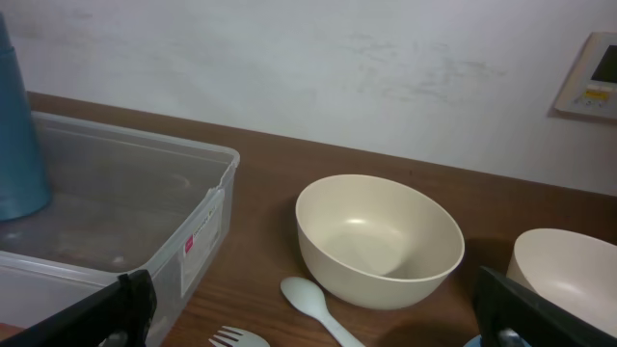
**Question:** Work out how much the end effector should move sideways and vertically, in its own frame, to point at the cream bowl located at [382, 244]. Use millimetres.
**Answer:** right: 90 mm / down: 164 mm

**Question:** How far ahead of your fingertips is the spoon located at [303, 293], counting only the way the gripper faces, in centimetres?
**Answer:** 14.7 cm

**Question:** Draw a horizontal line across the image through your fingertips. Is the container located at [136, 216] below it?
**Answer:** no

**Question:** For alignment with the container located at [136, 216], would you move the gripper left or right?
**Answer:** left

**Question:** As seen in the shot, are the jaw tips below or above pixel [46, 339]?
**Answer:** above

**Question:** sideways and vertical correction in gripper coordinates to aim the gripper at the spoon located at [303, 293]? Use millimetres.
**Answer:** left: 3 mm / down: 154 mm

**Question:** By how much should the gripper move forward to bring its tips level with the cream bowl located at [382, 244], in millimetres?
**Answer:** 235 mm

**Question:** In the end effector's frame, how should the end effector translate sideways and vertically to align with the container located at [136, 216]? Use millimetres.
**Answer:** left: 201 mm / down: 128 mm

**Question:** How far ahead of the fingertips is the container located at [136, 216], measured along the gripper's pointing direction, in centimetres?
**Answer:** 23.9 cm

